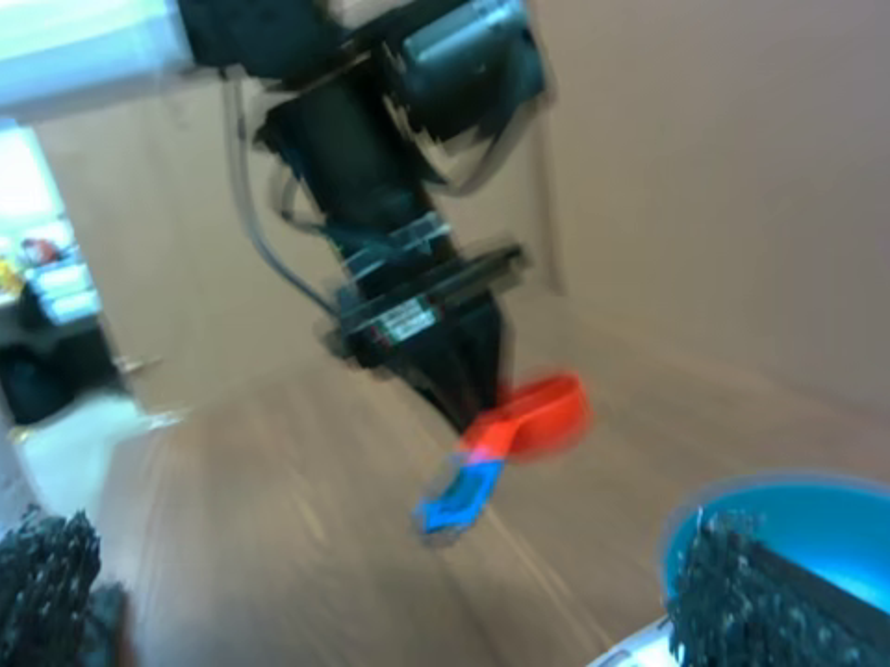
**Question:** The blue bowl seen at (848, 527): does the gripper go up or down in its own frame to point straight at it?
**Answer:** down

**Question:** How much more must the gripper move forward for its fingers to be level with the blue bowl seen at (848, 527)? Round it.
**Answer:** 22 centimeters

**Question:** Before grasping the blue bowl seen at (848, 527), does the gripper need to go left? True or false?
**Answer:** false

